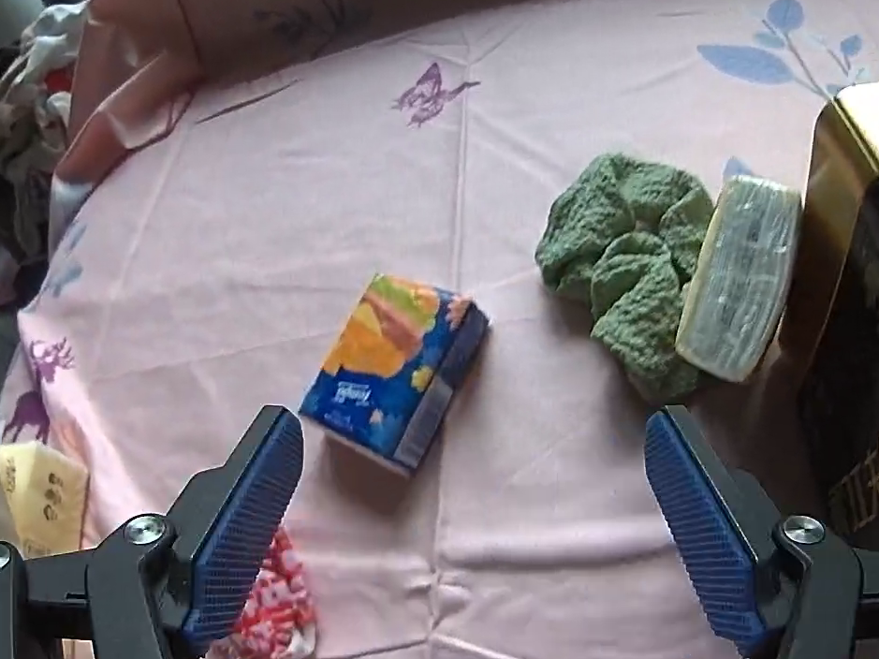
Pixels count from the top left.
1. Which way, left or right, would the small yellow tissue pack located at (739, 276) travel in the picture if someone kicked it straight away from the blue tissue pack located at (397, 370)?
right
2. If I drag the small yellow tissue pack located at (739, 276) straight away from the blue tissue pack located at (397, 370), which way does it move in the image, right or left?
right
